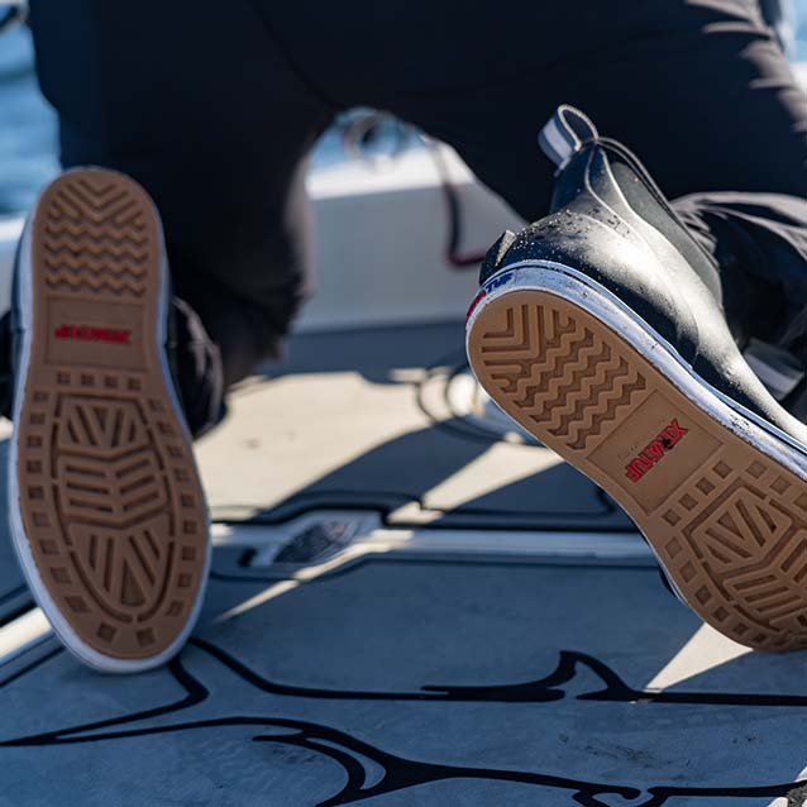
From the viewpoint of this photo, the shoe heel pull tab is 1.1 metres away.
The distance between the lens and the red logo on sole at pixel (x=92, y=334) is 1.2 metres.
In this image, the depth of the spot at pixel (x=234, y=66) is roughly 1.4 metres.
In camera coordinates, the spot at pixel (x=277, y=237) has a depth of 1.6 metres.
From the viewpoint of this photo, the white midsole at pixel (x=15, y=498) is 1.2 metres away.
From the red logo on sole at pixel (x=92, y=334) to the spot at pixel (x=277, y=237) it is 0.4 metres.
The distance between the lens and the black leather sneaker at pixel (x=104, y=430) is 1.2 metres.
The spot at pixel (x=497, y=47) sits 1.3 metres from the camera.
